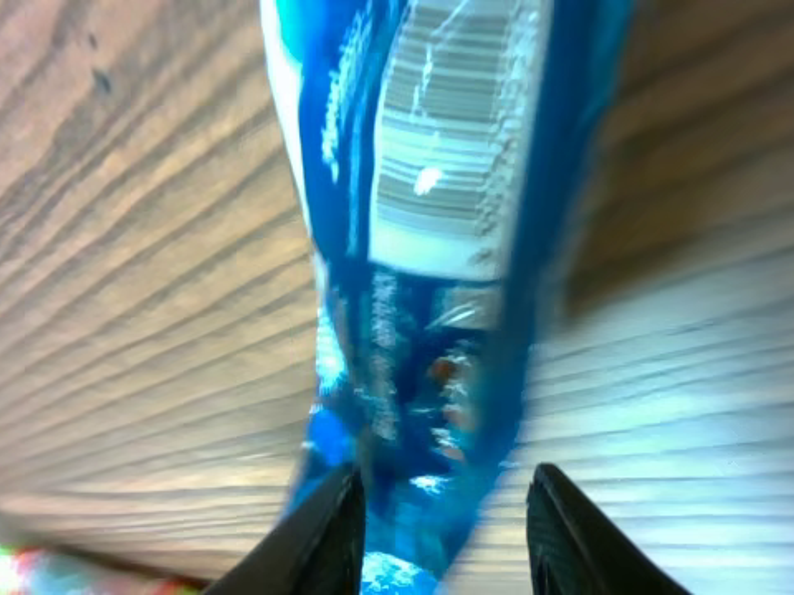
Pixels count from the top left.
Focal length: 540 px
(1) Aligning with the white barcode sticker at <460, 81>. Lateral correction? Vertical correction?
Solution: right 0.003 m, up 0.067 m
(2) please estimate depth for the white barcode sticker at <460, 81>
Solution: ~0.082 m
